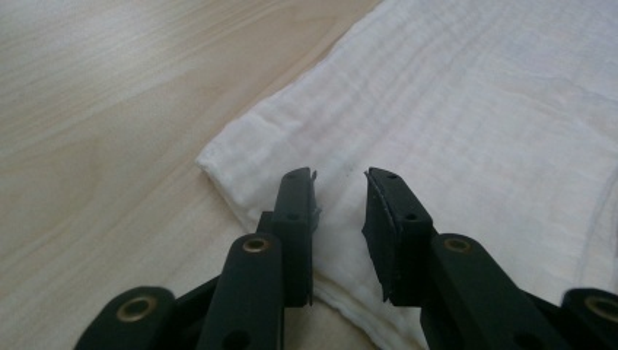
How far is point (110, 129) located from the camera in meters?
0.13

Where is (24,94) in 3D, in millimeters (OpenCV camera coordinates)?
(-119, -34, 131)

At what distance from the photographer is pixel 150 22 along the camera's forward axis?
0.16m

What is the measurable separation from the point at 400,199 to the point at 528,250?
7.5 cm

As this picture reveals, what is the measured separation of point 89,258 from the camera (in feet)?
0.34

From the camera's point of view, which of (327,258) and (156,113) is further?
(156,113)

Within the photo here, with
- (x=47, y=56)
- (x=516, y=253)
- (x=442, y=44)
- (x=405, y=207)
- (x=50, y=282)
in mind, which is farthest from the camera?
(x=442, y=44)

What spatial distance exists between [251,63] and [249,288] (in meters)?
0.12

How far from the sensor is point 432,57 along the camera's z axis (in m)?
0.17

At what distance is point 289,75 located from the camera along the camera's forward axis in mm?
152

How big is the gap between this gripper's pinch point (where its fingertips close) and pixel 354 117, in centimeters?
4.3

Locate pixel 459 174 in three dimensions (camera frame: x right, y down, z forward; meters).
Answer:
(0.063, 0.000, 0.132)

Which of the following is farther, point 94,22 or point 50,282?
point 94,22

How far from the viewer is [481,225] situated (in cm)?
12.2

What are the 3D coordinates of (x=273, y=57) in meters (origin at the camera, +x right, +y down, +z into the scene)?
(-0.018, -0.058, 0.157)

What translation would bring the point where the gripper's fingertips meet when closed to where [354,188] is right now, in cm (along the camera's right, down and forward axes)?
(0.6, -0.3, -0.8)

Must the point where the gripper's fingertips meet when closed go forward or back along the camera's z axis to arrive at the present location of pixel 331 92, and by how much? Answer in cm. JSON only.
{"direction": "forward", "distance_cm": 2.9}

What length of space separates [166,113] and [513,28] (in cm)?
20.1

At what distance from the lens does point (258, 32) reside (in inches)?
6.49

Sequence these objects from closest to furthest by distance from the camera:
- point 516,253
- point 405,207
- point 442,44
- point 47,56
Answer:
point 405,207
point 516,253
point 47,56
point 442,44

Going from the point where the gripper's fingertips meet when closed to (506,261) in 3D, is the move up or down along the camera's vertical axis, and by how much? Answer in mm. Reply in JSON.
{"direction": "down", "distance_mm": 24}

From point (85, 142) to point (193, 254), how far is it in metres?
0.07

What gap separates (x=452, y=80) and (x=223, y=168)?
0.12 m

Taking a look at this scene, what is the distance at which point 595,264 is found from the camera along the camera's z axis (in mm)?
119

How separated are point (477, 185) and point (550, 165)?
0.133 feet

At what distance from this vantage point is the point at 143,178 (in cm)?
11.8
